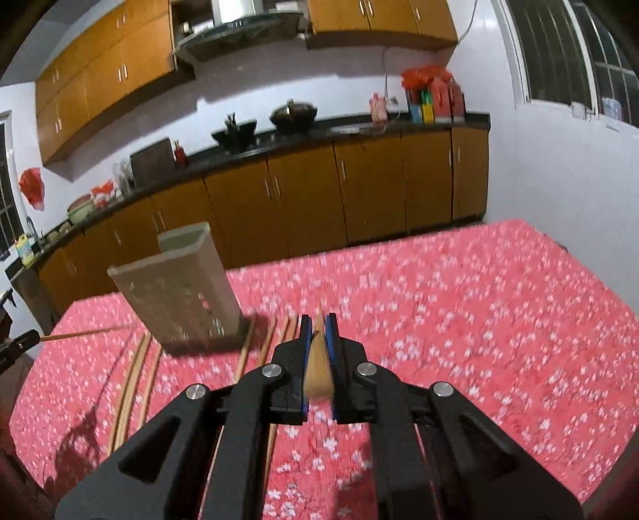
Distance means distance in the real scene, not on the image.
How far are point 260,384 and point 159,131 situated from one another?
2.15 metres

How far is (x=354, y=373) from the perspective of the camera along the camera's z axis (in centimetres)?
7.2

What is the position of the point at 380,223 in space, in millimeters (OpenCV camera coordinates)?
(386, -230, 1523)

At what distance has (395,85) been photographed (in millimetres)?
1544

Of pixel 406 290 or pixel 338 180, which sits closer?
pixel 406 290

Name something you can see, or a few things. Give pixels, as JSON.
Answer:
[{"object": "chopstick", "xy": [318, 366]}]

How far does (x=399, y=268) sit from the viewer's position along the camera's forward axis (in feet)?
1.20

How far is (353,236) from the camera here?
1545 mm

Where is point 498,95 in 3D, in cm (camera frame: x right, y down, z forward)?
(117.9, -108.0, 101.8)

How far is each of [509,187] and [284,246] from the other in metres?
1.58

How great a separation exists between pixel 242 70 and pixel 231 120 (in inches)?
23.05

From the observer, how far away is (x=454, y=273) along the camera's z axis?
32.9 centimetres

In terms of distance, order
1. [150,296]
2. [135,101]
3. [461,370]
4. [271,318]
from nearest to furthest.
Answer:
[461,370]
[150,296]
[271,318]
[135,101]

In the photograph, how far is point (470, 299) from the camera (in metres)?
0.28

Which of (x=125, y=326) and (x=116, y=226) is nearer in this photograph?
(x=125, y=326)

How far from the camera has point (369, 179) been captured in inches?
53.80

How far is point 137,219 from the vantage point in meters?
1.25

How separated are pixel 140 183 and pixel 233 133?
996 mm
